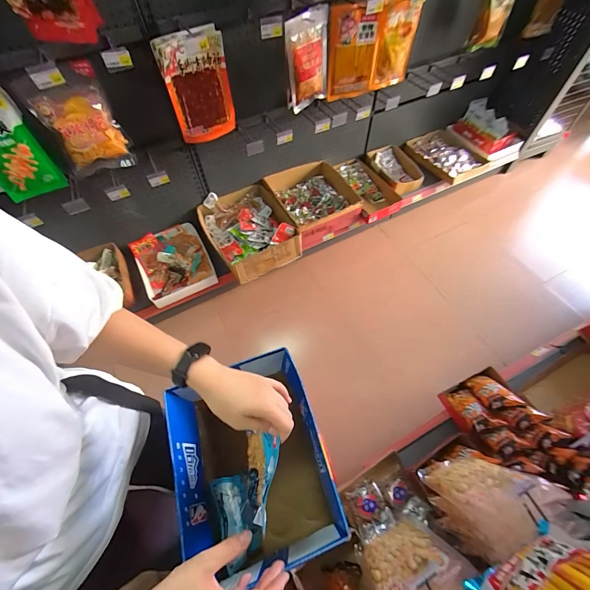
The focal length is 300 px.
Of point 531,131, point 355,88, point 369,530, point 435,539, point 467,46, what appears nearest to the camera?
point 435,539

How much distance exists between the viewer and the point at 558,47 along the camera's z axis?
1.36 metres

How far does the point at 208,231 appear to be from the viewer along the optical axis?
138.2 cm

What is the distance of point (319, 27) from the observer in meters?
0.95

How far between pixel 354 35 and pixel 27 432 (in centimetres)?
132.0

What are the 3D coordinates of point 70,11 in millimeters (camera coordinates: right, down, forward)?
(-509, -640, 709)

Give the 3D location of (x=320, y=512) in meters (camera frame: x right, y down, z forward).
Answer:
(0.056, 0.472, 0.640)

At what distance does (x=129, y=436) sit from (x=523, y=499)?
27.89 inches

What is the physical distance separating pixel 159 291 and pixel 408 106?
1598 millimetres

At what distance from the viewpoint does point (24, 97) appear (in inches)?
30.46

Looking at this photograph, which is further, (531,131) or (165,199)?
(531,131)

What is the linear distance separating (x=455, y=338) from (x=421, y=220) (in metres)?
0.66

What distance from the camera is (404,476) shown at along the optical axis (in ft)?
2.93

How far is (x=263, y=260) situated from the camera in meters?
1.25

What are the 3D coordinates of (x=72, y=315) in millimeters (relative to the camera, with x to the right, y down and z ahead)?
(-211, 20, 289)

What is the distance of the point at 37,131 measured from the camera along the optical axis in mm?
844

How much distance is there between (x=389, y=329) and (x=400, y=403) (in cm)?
34.0

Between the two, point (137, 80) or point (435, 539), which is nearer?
point (435, 539)

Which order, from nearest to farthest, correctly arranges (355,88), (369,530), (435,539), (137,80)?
(435,539)
(369,530)
(137,80)
(355,88)

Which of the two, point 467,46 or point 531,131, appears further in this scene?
point 531,131

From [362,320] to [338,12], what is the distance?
1168 millimetres

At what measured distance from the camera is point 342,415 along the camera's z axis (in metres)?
1.32

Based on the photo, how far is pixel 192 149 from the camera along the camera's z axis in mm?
1173
